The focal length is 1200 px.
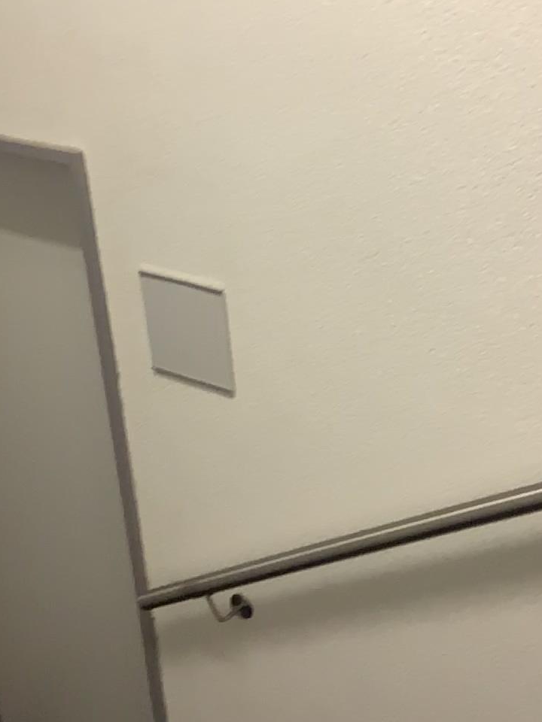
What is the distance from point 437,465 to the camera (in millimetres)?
2037

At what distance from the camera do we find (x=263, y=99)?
6.38ft

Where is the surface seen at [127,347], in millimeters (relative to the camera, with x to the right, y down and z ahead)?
(-287, -28, 2398)

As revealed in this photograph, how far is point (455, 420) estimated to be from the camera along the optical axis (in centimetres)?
198

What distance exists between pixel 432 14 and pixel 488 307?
45cm

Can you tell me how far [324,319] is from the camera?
206 centimetres

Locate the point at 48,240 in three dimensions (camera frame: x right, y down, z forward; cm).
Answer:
(-50, -27, 268)

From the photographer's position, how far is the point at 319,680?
8.15 feet

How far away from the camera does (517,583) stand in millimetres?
2046

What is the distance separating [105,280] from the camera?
2383 mm

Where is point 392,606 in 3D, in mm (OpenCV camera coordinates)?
(228, 460, 2263)

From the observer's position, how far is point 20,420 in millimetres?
3057

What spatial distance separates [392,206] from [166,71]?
486 mm

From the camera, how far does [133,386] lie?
2.45m
